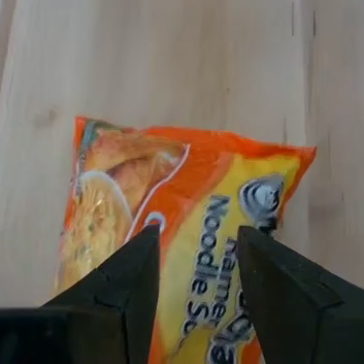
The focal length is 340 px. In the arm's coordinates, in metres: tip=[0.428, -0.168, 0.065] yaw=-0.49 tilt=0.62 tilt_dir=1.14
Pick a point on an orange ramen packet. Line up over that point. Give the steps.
Orange ramen packet: pixel (182, 216)
Spot straight below the gripper: (197, 245)
Gap right in the image ≈ -0.006 m
Gap up in the image ≈ 0.011 m
Image right, in the arm's axes = (cos(yaw), sin(yaw)) = (cos(-0.49), sin(-0.49)) = (0.882, -0.471)
Image up, in the arm's axes = (-sin(yaw), cos(yaw)) = (0.471, 0.882)
Move = gap right × image right + gap up × image up = -0.006 × (0.882, -0.471) + 0.011 × (0.471, 0.882) = (0.000, 0.013) m
Target = tip + move = (0.428, -0.168) + (0.000, 0.013) = (0.428, -0.155) m
Length of the move = √(0.000² + 0.013²) = 0.013 m
Already lined up (within 0.02 m)? 0.013 < 0.02, so yes
